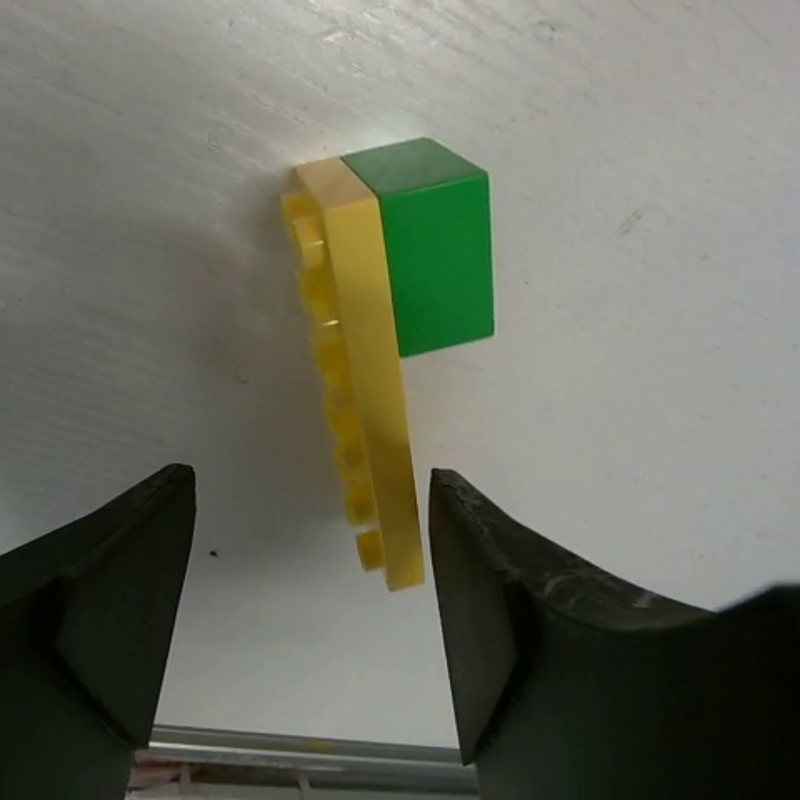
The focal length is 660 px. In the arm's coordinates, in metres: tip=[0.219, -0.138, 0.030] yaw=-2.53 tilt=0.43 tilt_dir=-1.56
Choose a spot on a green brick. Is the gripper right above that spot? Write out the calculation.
Green brick: pixel (437, 250)
Going straight down, the gripper lands at: (291, 432)
Offset right in the picture ≈ 0.022 m
Offset up in the picture ≈ 0.056 m
Picture right, in the arm's axes = (cos(yaw), sin(yaw)) = (cos(-2.53), sin(-2.53)) = (-0.819, -0.574)
Picture up, in the arm's axes = (-sin(yaw), cos(yaw)) = (0.574, -0.819)
Move = offset right * picture right + offset up * picture up = 0.022 * (-0.819, -0.574) + 0.056 * (0.574, -0.819) = (0.014, -0.058) m
Target = tip + move = (0.219, -0.138) + (0.014, -0.058) = (0.233, -0.196) m
Length of the move = sqrt(0.014^2 + (-0.058)^2) = 0.060 m
Lined up (within 0.02 m)? 0.060 >= 0.02, so no
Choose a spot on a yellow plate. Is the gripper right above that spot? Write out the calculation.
Yellow plate: pixel (370, 434)
Going straight down, the gripper lands at: (291, 432)
Offset right in the picture ≈ 0.011 m
Offset up in the picture ≈ 0.018 m
Picture right, in the arm's axes = (cos(yaw), sin(yaw)) = (cos(-2.53), sin(-2.53)) = (-0.819, -0.574)
Picture up, in the arm's axes = (-sin(yaw), cos(yaw)) = (0.574, -0.819)
Move = offset right * picture right + offset up * picture up = 0.011 * (-0.819, -0.574) + 0.018 * (0.574, -0.819) = (0.001, -0.021) m
Target = tip + move = (0.219, -0.138) + (0.001, -0.021) = (0.220, -0.159) m
Length of the move = sqrt(0.001^2 + (-0.021)^2) = 0.021 m
Lined up (within 0.02 m)? 0.021 >= 0.02, so no
